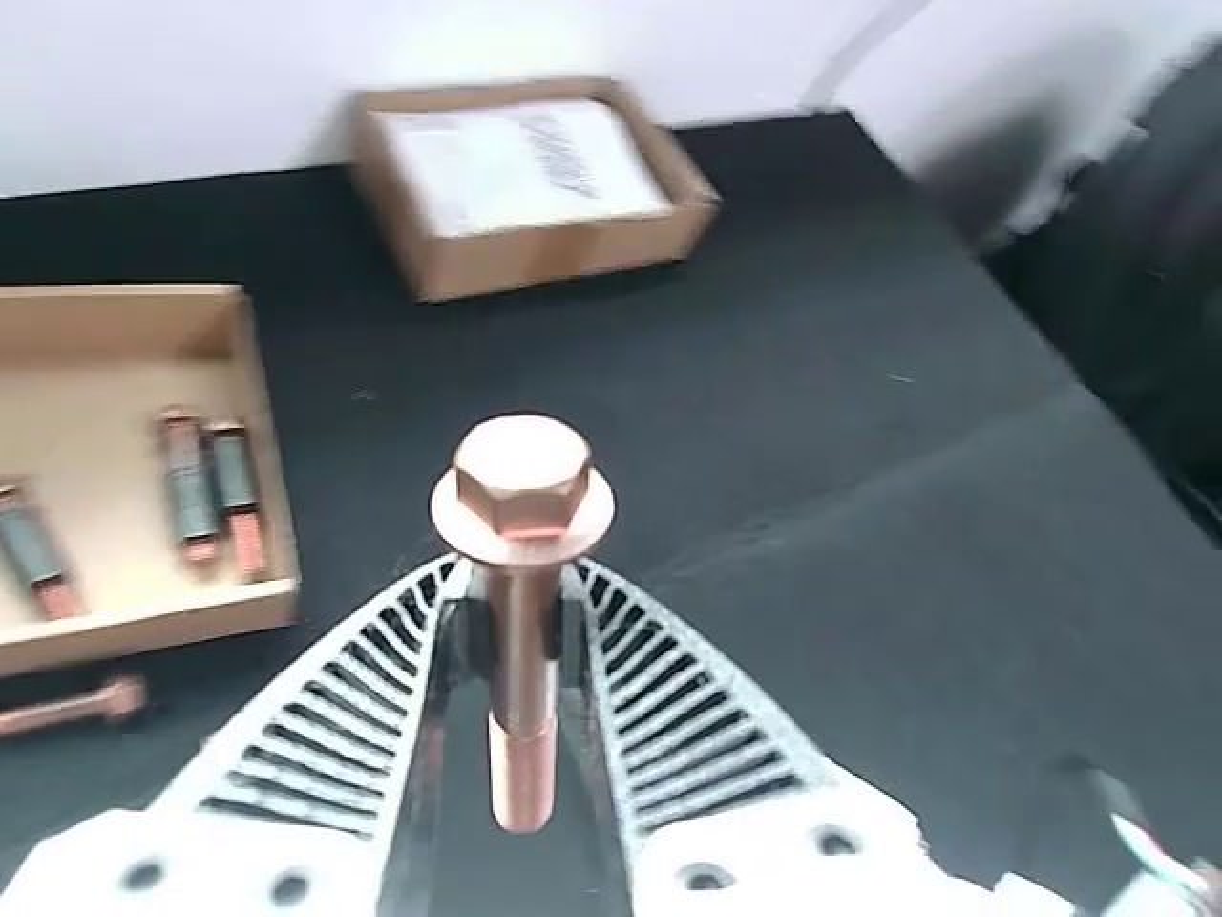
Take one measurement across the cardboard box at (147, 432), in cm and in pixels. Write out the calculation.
Actual span ≈ 15.5 cm
Edge pixels: (145, 286), (150, 650)
Apparent span = √((150 − 145)² + (650 − 286)²) = 364 px
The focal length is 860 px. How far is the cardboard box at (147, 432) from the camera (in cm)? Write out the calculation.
Distance from the camera = focal length × actual span ÷ apparent span = 860 × 15.5 ÷ 364 = 36.6 cm
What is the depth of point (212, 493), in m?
0.385
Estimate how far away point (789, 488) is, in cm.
51.0
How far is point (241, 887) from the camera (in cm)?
6.9
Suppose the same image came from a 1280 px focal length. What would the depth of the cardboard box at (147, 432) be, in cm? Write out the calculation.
Distance from the camera = focal length × actual span ÷ apparent span = 1280 × 15.5 ÷ 364 = 54.5 cm
